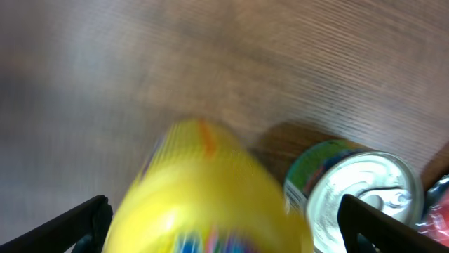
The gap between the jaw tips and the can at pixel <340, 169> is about seventy-five millimetres.
